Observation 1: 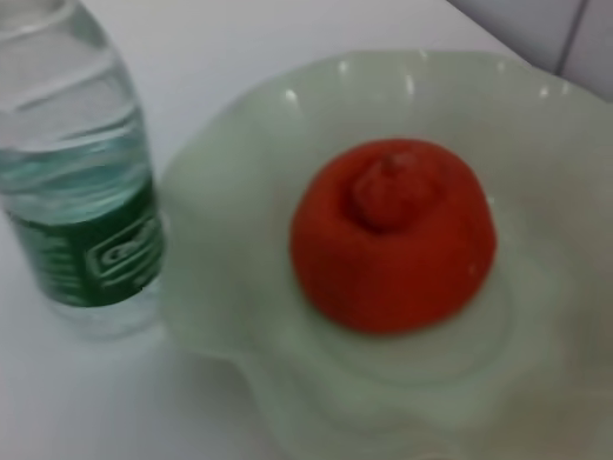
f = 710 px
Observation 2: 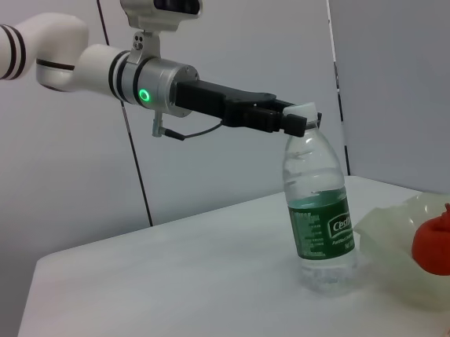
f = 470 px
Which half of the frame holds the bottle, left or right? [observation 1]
left
